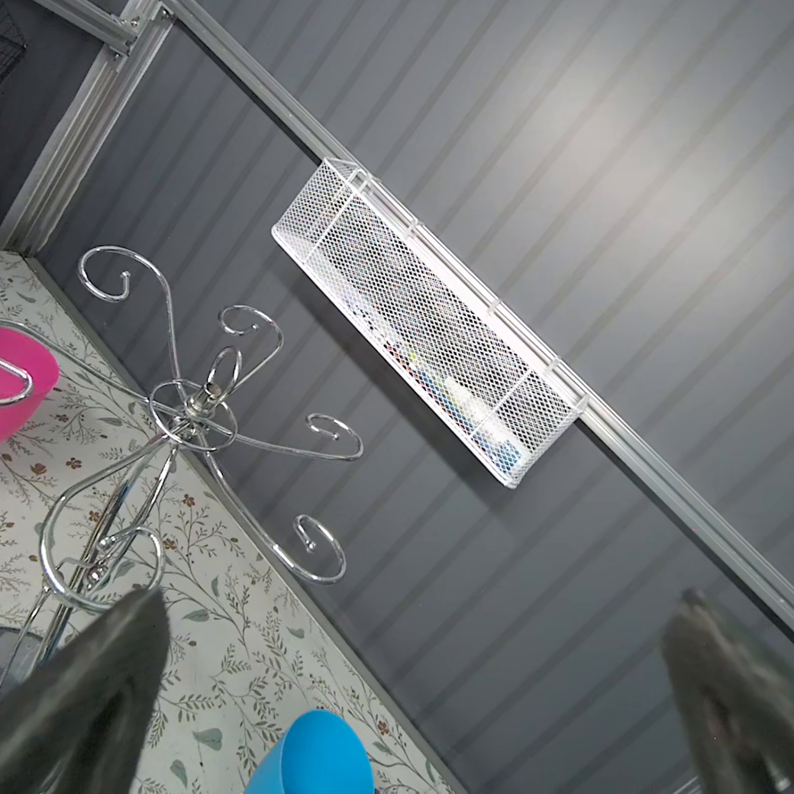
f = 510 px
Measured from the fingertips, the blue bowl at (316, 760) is 43.3 cm away.
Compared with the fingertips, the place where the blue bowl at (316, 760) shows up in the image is lower.
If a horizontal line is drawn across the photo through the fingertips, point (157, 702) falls below it.
